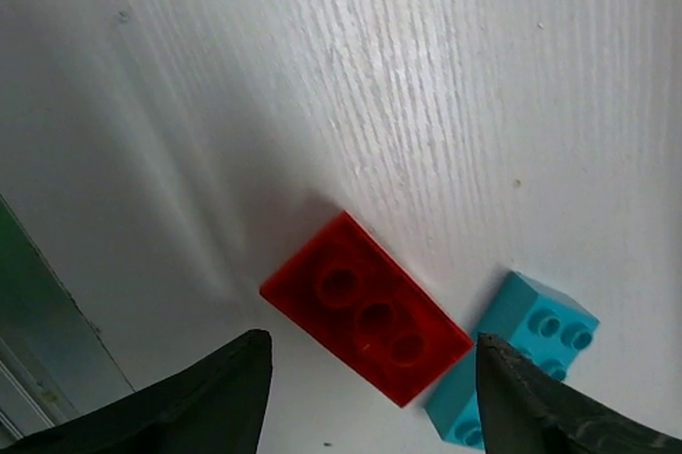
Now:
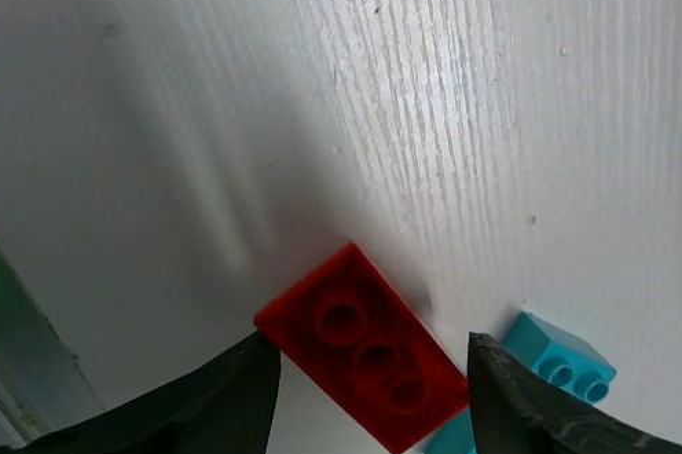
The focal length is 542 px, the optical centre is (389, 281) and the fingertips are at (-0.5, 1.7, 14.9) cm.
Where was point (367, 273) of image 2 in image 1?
[362, 239]
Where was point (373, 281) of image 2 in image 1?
[368, 247]
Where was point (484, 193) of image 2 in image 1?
[472, 160]
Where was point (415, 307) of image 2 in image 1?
[410, 269]
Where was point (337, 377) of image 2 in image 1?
[340, 337]
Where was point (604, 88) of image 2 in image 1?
[578, 58]
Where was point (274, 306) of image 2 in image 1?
[277, 276]
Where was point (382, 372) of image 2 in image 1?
[382, 328]
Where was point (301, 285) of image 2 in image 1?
[304, 251]
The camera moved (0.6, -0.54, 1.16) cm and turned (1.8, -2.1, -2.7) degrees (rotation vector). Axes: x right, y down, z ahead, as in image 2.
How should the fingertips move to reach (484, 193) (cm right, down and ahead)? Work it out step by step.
Same point in image 1: (472, 160)
Lens distortion: small
Corrected for the turn = (472, 160) rotated by (-1.8, 2.1, 2.7) degrees = (497, 182)
Shift in x = 497 - 484 = 13 px
Pixels from centre = 497 - 389 = 108 px
Depth = (focal length * move right - pixels from centre * move ahead) / shift = (542 * 0.6 - 108 * 1.16) / 13 = (325.2 - 125.28) / 13 = 199.92 / 13 = 15.4 cm
Right of the camera = (x - centre x) * depth / focal length = (484 - 389) * 15.4 / 542 = 2.7 cm
Down from the camera = (y - centre y) * depth / focal length = (193 - 281) * 15.4 / 542 = -2.5 cm
From the fingertips = (right, down, depth) - fingertips = (2.7, -2.5, 15.4) - (-0.5, 1.7, 14.9) = (3.2, -4.2, 0.5) cm
If I closed now, would that point be between the fingertips? no
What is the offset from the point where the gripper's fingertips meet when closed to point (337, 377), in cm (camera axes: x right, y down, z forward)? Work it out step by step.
Same point in image 1: (340, 337)
Lens distortion: small
Corrected for the turn = (340, 337) rotated by (-1.8, 2.1, 2.7) degrees = (357, 352)
Shift in y = 352 - 377 = -25 px
Pixels from centre = 352 - 281 = 71 px
Depth = (focal length * move down - pixels from centre * move ahead) / shift = (542 * (-0.54) - 71 * 1.16) / (-25) = (-292.68 - 82.36) / (-25) = -375.04 / (-25) = 15.0 cm
Right of the camera = (x - centre x) * depth / focal length = (337 - 389) * 15.0 / 542 = -1.4 cm
Down from the camera = (y - centre y) * depth / focal length = (377 - 281) * 15.0 / 542 = 2.7 cm
From the fingertips = (right, down, depth) - fingertips = (-1.4, 2.7, 15.0) - (-0.5, 1.7, 14.9) = (-0.9, 1.0, 0.1) cm
If I closed now, would that point be between the fingertips? yes
